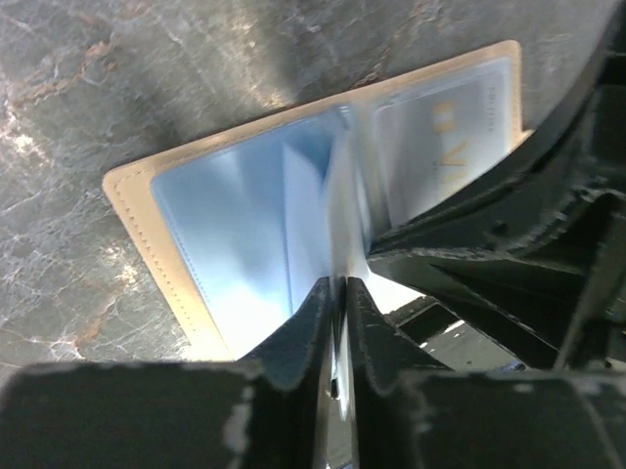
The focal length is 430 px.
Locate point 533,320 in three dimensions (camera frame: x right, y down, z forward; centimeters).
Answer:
(6.7, 2.7, 12.4)

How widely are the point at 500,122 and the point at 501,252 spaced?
9.6cm

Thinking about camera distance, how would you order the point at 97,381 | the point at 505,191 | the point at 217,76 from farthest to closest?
the point at 217,76 > the point at 505,191 > the point at 97,381

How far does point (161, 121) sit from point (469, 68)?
0.375 ft

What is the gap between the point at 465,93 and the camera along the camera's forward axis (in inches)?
6.43

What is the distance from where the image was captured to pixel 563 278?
0.114m

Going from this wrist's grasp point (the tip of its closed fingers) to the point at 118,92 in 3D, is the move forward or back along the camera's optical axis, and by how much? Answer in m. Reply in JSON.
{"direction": "back", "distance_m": 0.023}

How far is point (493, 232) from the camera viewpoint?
0.347 ft

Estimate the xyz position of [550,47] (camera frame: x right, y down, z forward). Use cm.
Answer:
(10.0, -7.9, 17.1)

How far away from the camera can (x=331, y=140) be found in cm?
14.8

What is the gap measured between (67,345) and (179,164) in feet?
0.248

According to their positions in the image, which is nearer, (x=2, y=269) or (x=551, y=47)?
(x=2, y=269)

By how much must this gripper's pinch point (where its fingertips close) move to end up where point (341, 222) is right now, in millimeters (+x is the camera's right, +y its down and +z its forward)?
(2, -24, 10)

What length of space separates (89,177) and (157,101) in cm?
3.1

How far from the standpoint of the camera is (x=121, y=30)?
0.392ft

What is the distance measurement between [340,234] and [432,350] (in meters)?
0.108

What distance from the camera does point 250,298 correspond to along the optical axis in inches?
6.53

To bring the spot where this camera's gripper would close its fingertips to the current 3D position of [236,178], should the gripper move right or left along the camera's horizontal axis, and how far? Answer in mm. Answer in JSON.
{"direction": "left", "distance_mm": 35}

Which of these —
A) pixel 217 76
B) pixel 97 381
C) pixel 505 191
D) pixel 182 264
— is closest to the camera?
pixel 97 381

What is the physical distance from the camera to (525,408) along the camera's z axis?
0.099 feet

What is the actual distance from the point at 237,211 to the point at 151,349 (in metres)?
0.065

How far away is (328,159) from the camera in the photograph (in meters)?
0.150

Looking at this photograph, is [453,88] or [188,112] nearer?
[188,112]

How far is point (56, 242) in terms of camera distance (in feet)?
0.450

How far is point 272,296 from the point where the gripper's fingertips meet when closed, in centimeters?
3.2

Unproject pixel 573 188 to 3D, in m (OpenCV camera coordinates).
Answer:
(0.044, -0.008, 0.068)

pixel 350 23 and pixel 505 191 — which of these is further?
pixel 350 23
